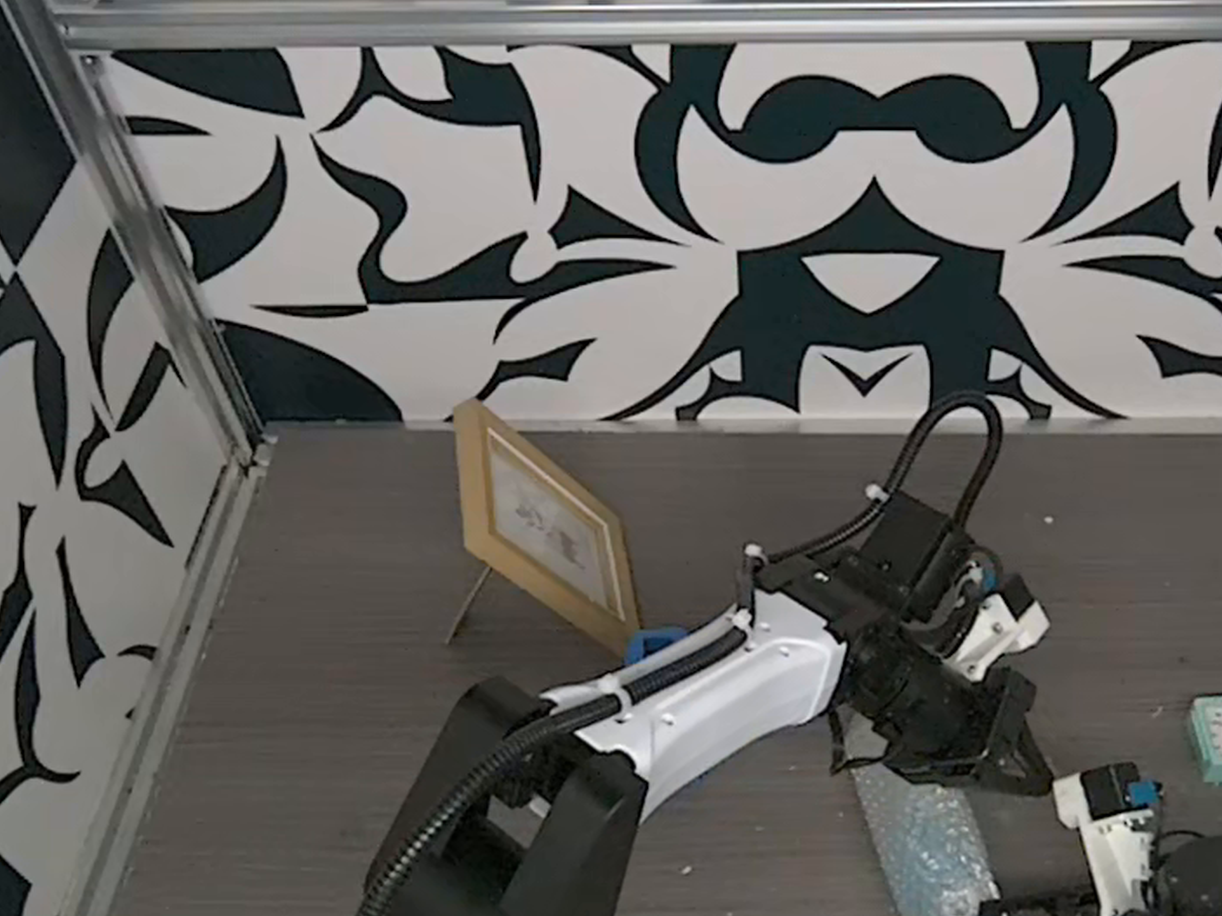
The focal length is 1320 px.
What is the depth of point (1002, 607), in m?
0.87
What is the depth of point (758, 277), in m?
1.14
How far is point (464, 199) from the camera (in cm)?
108.6
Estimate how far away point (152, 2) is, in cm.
93.6
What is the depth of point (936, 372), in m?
1.24
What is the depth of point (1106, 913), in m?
0.78
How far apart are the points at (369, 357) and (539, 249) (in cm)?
21.1
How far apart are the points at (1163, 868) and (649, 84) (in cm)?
68.6
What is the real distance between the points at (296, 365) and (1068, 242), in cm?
70.7
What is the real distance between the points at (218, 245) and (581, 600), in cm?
44.4
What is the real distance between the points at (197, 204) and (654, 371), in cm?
39.9
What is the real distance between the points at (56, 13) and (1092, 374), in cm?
87.7
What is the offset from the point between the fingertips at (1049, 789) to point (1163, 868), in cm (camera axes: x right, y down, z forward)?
3.1, 1.4, -17.1
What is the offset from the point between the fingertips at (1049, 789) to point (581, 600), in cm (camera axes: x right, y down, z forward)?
-33.7, -12.4, 13.1
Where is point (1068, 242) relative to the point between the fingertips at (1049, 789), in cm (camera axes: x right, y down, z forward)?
5.8, -42.4, 22.7
